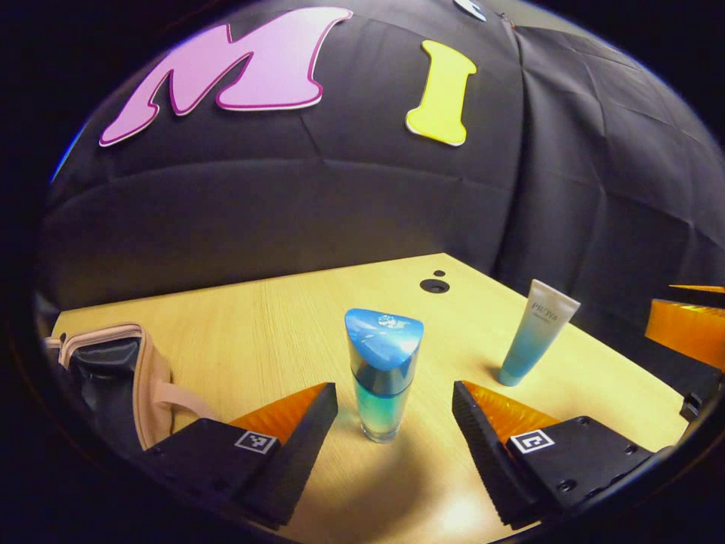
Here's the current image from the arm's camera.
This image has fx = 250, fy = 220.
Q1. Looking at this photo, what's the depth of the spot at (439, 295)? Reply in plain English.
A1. Measured from the camera, the spot at (439, 295) is 39.7cm away.

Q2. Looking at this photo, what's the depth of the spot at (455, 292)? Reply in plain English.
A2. Measured from the camera, the spot at (455, 292) is 40.8cm away.

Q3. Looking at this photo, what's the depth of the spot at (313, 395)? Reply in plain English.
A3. Measured from the camera, the spot at (313, 395) is 11.9cm away.

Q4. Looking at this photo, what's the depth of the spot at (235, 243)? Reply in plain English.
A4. Measured from the camera, the spot at (235, 243) is 35.0cm away.

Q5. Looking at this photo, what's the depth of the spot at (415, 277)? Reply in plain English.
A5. Measured from the camera, the spot at (415, 277) is 45.4cm away.

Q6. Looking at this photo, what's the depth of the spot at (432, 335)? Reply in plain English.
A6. Measured from the camera, the spot at (432, 335) is 30.1cm away.

